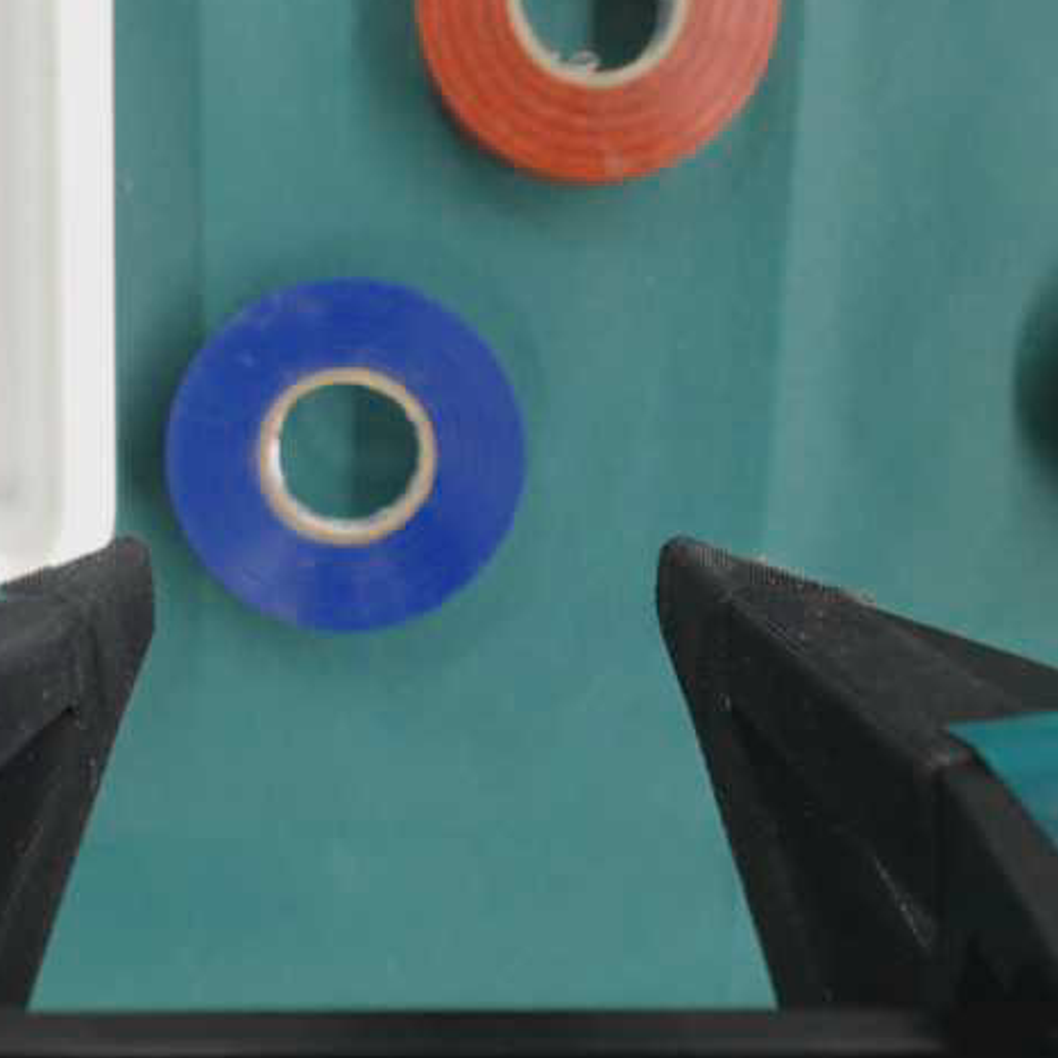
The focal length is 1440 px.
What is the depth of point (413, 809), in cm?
32.9
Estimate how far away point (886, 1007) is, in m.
0.118
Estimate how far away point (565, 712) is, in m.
0.327
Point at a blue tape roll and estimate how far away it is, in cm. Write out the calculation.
Pixel: (322, 574)
Edges: (166, 456), (522, 456)
Span in the image = 522 - 166 = 356 px
Physical span ≈ 7.4 cm
Depth = focal length · physical span / span in the image = 1440 · 7.4 / 356 = 29.9 cm
